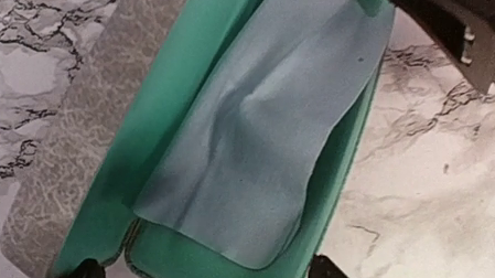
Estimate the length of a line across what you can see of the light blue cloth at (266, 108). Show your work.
True size ≈ 5.3 cm
Edges: (211, 76), (324, 143)
Size in the image = √((324 - 211)² + (143 - 76)²) = 131 px
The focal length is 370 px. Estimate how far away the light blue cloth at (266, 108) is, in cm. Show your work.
Depth = focal length × true size / size in the image = 370 × 5.3 / 131 = 15.0 cm
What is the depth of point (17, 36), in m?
0.18
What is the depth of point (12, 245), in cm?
8.4
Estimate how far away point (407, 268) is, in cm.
14.4
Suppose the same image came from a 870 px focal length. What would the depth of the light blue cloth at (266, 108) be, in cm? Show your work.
Depth = focal length × true size / size in the image = 870 × 5.3 / 131 = 35.2 cm
